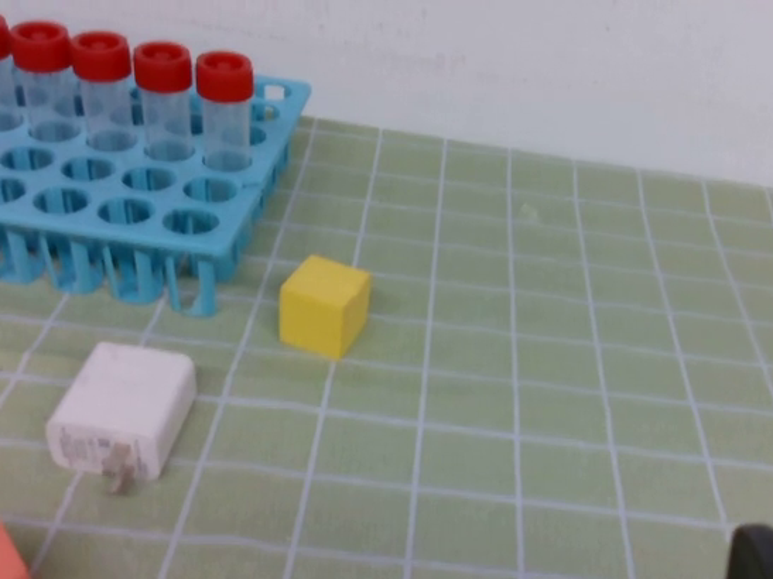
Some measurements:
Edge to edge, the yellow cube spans 1.9 inches.
